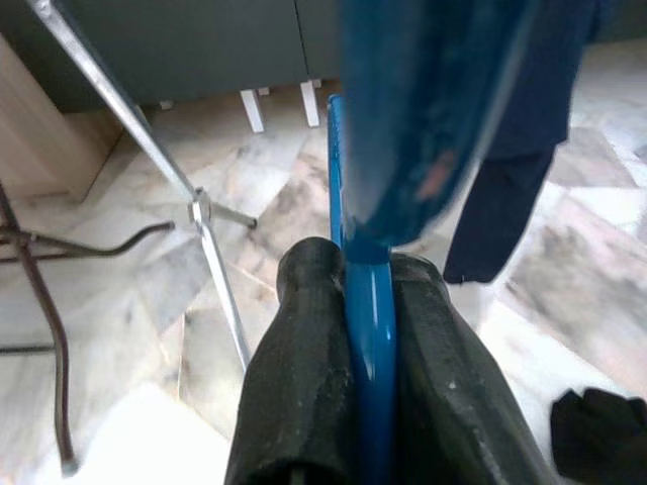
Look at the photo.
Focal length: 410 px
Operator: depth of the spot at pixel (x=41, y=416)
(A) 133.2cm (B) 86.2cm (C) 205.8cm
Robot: B
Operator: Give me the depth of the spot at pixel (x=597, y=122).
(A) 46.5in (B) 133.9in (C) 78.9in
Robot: A
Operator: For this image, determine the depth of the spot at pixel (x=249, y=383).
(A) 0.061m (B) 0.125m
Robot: A
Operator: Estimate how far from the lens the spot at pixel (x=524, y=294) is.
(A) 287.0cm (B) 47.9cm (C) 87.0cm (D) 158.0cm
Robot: C
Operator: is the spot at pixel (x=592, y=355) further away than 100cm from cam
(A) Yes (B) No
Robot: B
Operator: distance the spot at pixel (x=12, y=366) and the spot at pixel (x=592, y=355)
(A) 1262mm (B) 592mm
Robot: A
